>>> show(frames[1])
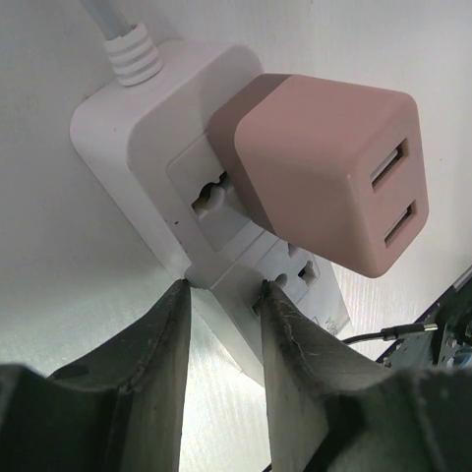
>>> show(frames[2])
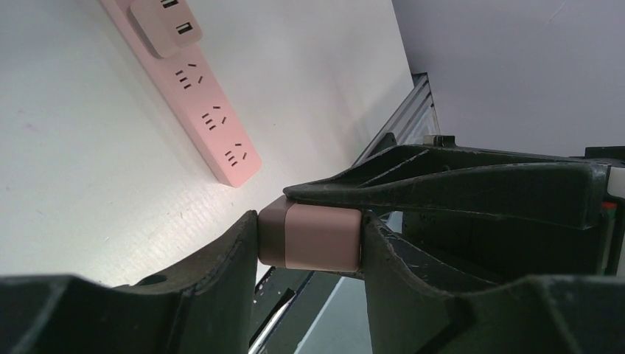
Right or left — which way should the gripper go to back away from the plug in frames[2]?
Right
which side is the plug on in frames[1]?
Right
